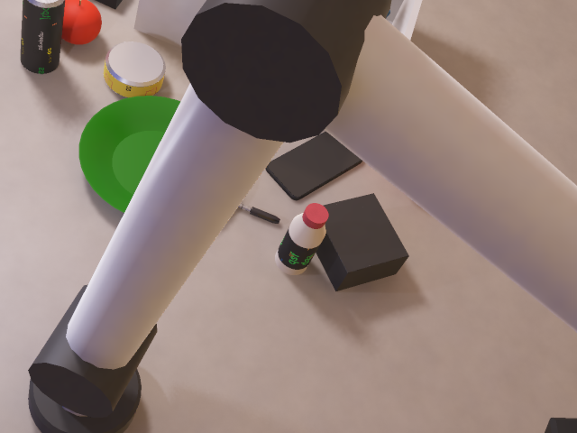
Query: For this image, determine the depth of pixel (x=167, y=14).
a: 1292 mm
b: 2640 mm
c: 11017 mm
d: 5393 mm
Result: a
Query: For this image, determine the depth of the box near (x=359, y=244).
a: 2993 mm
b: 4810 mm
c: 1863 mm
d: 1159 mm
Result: d
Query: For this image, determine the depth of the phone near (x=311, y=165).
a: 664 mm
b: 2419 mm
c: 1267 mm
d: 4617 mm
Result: c
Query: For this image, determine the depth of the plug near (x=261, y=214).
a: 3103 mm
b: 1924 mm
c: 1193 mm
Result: c
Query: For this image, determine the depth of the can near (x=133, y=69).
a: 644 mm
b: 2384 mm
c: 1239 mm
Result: c
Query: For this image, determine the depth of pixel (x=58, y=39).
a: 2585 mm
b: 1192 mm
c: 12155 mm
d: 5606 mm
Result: b
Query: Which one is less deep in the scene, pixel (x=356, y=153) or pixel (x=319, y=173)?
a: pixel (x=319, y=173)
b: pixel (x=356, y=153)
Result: b
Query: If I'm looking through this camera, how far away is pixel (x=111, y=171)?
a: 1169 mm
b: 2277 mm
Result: a
